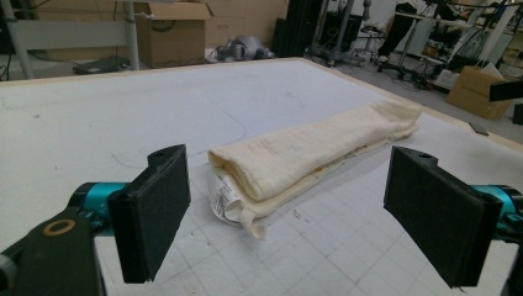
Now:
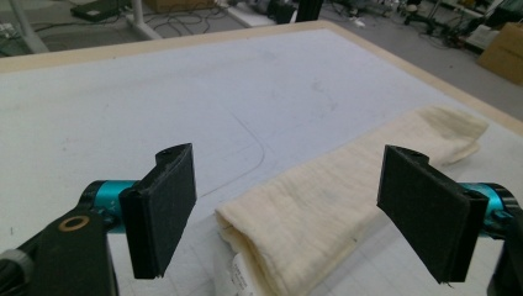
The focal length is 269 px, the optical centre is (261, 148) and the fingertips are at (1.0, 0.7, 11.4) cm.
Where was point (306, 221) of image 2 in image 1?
[276, 161]
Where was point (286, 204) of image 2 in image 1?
[262, 152]
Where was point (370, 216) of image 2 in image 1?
[325, 156]
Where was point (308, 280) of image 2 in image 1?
[278, 190]
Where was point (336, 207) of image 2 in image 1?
[299, 152]
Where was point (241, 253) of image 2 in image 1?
[227, 175]
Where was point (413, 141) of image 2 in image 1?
[365, 122]
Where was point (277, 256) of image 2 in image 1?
[254, 171]
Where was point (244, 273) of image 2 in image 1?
[230, 185]
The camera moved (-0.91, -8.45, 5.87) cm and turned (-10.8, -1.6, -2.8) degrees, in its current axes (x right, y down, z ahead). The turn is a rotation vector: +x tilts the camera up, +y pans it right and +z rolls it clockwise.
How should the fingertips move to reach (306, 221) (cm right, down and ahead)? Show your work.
In image 1: (276, 161)
Lens distortion: small
Corrected for the turn = (276, 161) rotated by (10.8, 1.6, 2.8) degrees = (284, 111)
Shift in y = 111 - 221 = -110 px
Pixels from centre = 111 - 148 = -37 px
Depth = (focal length * move down - pixels from centre * move ahead) / shift = (269 * (-8.45) - (-37) * 5.87) / (-110) = (-2273.05 - (-217.19)) / (-110) = -2055.86 / (-110) = 18.7 cm
Right of the camera = (x - centre x) * depth / focal length = (306 - 261) * 18.7 / 269 = 3.1 cm
Down from the camera = (y - centre y) * depth / focal length = (221 - 148) * 18.7 / 269 = 5.1 cm
From the fingertips = (right, down, depth) - fingertips = (3.1, 5.1, 18.7) - (1.0, 0.7, 11.4) = (2.1, 4.4, 7.3) cm
Would the fingertips close on that exact spot? no
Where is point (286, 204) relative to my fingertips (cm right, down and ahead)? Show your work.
In image 1: (262, 152)
Lens distortion: small
Corrected for the turn = (262, 152) rotated by (10.8, 1.6, 2.8) degrees = (271, 101)
Shift in y = 101 - 204 = -103 px
Pixels from centre = 101 - 148 = -47 px
Depth = (focal length * move down - pixels from centre * move ahead) / shift = (269 * (-8.45) - (-47) * 5.87) / (-103) = (-2273.05 - (-275.89)) / (-103) = -1997.16 / (-103) = 19.4 cm
Right of the camera = (x - centre x) * depth / focal length = (286 - 261) * 19.4 / 269 = 1.8 cm
Down from the camera = (y - centre y) * depth / focal length = (204 - 148) * 19.4 / 269 = 4.0 cm
From the fingertips = (right, down, depth) - fingertips = (1.8, 4.0, 19.4) - (1.0, 0.7, 11.4) = (0.8, 3.3, 8.0) cm
Would the fingertips close on that exact spot? no
